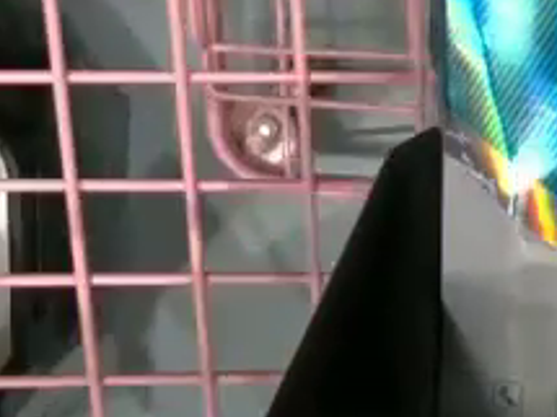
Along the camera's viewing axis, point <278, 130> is 73.4 cm out.
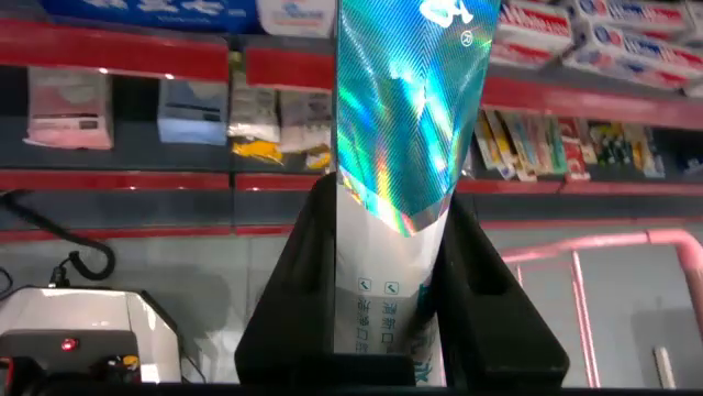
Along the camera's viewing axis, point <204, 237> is 113.8 cm out.
